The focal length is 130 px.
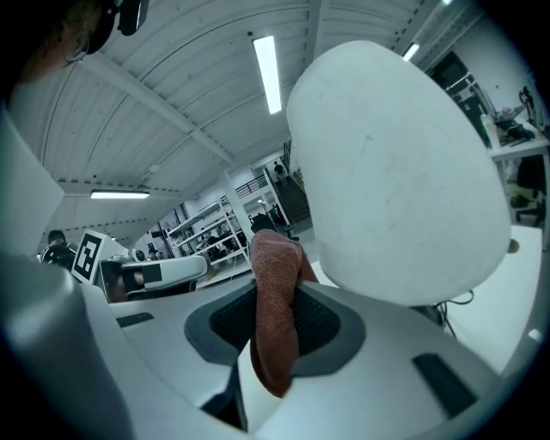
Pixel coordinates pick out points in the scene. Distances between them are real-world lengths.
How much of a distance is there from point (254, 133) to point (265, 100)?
3.078 feet

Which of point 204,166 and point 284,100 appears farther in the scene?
point 204,166

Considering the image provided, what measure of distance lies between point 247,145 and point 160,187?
2529 mm

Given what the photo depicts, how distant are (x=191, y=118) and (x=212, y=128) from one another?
49.5 centimetres

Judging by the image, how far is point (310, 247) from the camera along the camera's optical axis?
2.752 metres

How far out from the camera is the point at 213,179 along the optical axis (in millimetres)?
3342

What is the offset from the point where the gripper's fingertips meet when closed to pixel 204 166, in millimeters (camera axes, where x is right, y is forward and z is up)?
(-1836, 2902, 1369)

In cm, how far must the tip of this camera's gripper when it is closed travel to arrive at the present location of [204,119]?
256.7

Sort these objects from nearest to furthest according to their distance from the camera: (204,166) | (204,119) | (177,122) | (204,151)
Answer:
1. (177,122)
2. (204,119)
3. (204,151)
4. (204,166)

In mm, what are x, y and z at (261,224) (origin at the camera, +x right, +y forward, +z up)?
(-273, 2508, -157)

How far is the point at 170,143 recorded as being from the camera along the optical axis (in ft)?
5.694

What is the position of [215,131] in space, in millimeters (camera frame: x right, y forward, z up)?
(-1157, 2090, 1627)

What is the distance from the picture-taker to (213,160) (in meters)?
2.953

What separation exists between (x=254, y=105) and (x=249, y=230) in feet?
8.987

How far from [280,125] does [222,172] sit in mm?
1947

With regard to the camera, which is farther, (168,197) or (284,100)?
(168,197)

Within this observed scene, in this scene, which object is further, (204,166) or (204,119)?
(204,166)

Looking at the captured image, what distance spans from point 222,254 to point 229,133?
9.567ft

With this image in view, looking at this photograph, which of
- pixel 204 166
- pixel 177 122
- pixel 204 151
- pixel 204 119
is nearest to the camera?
pixel 177 122

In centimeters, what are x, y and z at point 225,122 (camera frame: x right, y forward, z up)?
(-92.2, 198.8, 173.8)

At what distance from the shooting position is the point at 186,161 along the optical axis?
2.440 m

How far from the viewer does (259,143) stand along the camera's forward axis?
3145 mm

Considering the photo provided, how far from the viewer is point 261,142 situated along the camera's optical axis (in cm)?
314.0

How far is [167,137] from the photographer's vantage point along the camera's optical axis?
1559mm

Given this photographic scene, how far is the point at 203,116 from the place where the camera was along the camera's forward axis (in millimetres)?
1614

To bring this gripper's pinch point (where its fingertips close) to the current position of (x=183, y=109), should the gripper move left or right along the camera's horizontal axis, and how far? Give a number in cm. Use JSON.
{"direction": "left", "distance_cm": 131.1}
